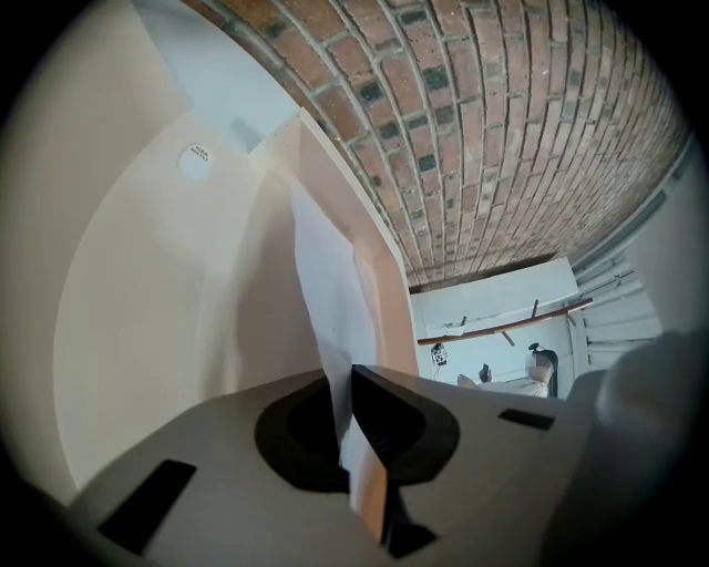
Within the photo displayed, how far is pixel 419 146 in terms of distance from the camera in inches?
11.23

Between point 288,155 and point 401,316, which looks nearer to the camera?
point 288,155

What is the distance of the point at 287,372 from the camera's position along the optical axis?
0.319ft

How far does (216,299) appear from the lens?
70mm

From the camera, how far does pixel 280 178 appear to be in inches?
4.55

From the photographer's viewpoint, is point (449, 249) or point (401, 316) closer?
point (401, 316)

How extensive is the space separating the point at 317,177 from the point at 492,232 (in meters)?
0.800

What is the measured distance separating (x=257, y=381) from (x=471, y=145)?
1.717 ft

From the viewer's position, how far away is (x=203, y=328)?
0.061m

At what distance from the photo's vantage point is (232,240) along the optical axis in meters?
0.083

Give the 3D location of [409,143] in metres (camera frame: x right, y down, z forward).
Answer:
(0.120, -0.294, 0.279)

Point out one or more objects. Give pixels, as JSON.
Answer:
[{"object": "sheet", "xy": [327, 289]}]

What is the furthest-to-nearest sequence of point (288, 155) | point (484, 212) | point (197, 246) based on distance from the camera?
point (484, 212) > point (288, 155) > point (197, 246)

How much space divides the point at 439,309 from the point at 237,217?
1.219 meters

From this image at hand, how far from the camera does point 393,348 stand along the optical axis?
0.579ft

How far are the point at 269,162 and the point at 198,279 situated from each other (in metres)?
0.099

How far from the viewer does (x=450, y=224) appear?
0.542 meters

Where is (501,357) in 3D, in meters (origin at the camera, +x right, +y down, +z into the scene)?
(1.332, 0.655, 1.129)
